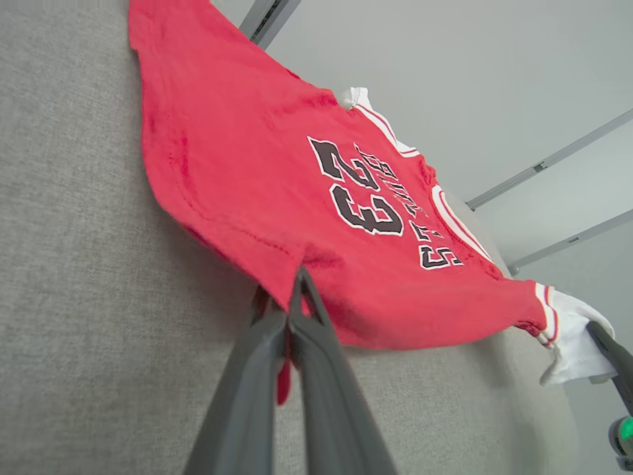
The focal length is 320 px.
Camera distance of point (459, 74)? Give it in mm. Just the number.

766

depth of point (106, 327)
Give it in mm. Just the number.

106

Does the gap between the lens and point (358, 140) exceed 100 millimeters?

yes

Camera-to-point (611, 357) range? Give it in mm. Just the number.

267

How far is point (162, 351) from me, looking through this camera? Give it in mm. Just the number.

116

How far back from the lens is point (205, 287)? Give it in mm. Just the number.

139

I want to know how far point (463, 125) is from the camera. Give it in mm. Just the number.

917

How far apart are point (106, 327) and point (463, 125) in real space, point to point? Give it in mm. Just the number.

1003

